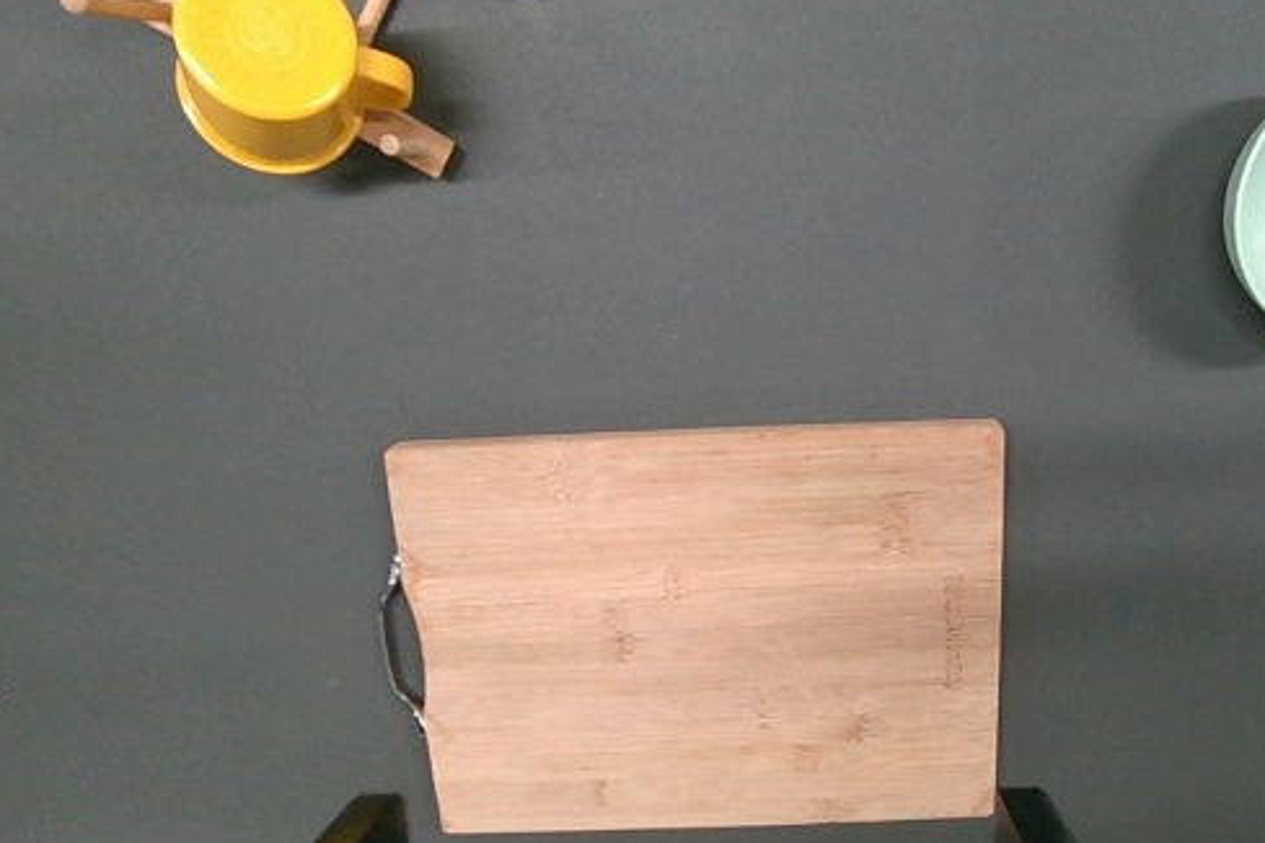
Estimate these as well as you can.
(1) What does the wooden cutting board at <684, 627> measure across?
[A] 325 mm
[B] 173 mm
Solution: A
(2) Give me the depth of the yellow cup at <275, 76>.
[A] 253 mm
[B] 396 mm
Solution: B
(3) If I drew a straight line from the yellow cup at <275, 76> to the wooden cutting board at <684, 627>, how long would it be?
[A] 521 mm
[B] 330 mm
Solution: B
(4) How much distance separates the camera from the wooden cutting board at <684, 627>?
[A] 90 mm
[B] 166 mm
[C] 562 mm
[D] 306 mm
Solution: C
